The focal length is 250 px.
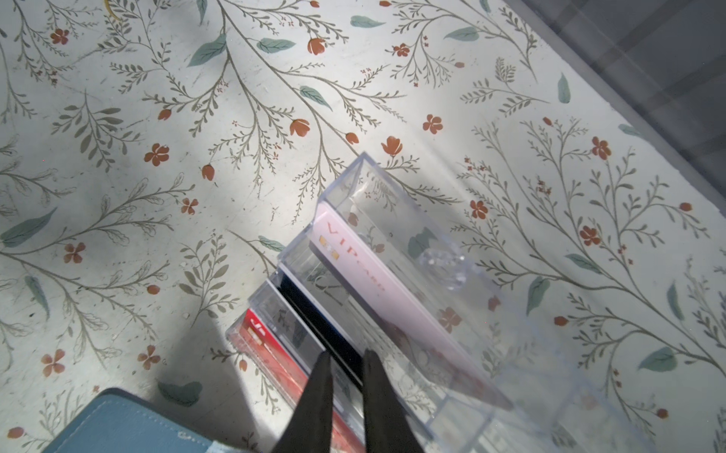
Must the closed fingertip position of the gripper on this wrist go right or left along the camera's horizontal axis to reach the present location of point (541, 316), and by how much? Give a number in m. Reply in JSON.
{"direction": "right", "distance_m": 0.139}

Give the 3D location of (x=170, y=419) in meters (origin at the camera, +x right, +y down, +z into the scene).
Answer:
(-0.088, 0.091, 0.125)

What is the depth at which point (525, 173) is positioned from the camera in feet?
0.68

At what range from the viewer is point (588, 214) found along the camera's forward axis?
0.20m

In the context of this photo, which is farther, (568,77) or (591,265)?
(568,77)

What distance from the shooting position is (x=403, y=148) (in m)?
0.20

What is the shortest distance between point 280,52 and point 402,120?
116 millimetres

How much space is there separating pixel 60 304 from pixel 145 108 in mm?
137

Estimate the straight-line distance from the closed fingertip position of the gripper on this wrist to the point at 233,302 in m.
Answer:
0.11

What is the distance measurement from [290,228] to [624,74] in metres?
0.34

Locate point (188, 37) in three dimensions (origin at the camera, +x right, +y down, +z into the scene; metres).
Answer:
(-0.133, -0.142, 0.211)

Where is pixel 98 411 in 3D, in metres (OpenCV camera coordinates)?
(-0.111, 0.080, 0.113)

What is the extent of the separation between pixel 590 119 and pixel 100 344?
0.40 metres

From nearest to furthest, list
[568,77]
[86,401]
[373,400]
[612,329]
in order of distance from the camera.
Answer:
[373,400], [86,401], [612,329], [568,77]

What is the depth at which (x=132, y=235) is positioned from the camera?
17.4 centimetres

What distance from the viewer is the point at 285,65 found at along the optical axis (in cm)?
21.2

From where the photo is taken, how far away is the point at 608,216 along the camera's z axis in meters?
0.20

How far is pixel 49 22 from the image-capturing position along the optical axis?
204 mm

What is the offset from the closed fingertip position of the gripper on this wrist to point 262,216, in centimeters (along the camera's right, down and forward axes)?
(-6.1, -5.3, 8.9)

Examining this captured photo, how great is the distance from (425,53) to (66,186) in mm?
293

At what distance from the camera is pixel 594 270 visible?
193mm

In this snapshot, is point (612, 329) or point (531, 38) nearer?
point (612, 329)

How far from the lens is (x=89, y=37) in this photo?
0.20m

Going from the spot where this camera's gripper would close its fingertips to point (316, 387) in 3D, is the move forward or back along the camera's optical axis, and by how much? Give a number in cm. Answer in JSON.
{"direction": "back", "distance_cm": 2.1}

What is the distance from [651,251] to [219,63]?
371 mm

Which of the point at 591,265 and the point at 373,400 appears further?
the point at 591,265

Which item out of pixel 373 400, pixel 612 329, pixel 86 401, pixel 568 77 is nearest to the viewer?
pixel 373 400
